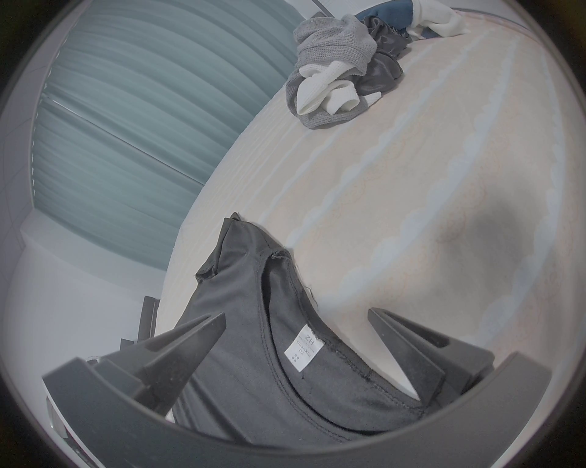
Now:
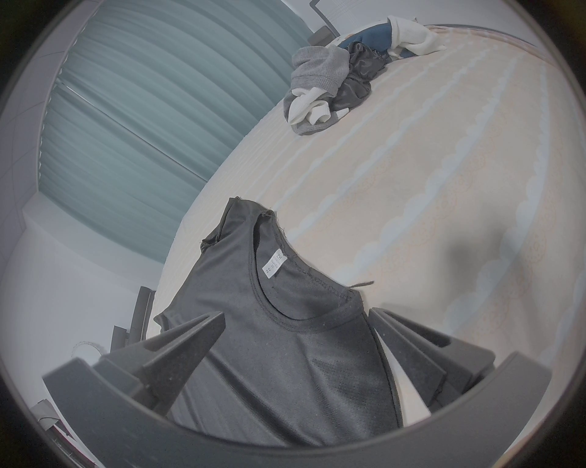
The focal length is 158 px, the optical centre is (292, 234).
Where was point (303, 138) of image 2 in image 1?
[318, 133]
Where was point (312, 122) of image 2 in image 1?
[331, 111]
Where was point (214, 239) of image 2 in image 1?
[211, 272]
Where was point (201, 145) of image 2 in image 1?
[196, 147]
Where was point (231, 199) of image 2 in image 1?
[226, 220]
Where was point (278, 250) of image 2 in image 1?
[306, 323]
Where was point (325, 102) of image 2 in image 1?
[350, 83]
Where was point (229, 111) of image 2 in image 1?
[223, 108]
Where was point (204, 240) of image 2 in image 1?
[198, 274]
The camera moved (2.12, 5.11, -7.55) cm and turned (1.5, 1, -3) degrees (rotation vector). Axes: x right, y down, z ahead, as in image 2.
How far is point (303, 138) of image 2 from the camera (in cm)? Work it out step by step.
Match in image 1: (318, 133)
Lens distortion: too large to triangulate
Depth ~ 29.4 cm
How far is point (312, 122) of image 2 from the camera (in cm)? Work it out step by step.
Match in image 1: (331, 111)
Lens distortion: too large to triangulate
Depth ~ 25.5 cm
